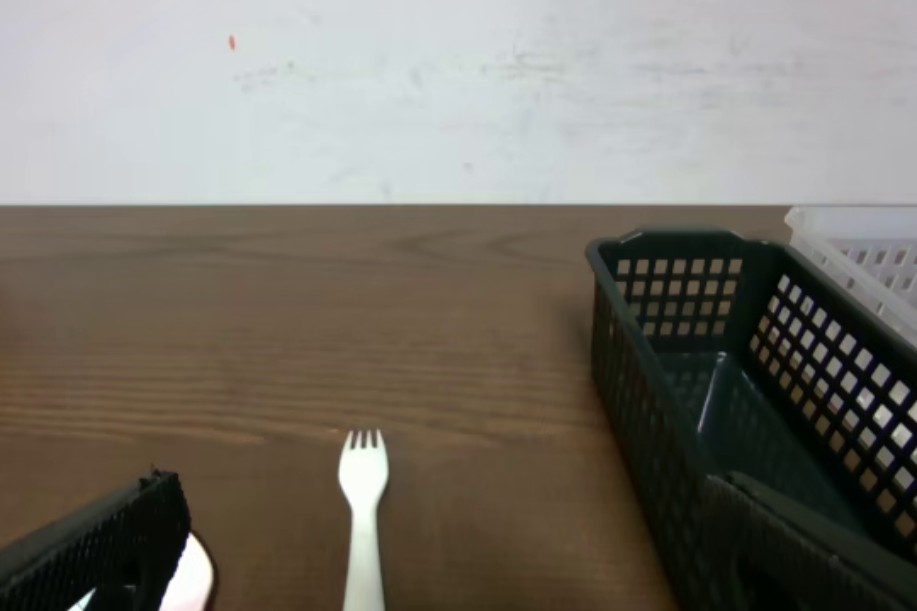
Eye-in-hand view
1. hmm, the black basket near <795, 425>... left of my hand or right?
Right.
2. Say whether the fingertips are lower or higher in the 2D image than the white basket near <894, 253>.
Lower.
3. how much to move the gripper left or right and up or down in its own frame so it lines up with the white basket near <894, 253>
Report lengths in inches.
Right by 12.7in; down by 2.5in.
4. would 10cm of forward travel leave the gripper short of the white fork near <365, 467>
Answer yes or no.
Yes.
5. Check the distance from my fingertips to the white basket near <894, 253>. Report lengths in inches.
Approx. 17.3in.
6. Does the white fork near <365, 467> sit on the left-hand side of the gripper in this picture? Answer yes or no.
Yes.
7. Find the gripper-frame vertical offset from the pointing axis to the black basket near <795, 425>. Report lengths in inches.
Down by 5.0in.
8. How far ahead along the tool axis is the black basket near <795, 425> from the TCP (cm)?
Approx. 18.3cm.
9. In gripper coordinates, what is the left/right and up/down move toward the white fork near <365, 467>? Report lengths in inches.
Left by 1.4in; down by 5.2in.
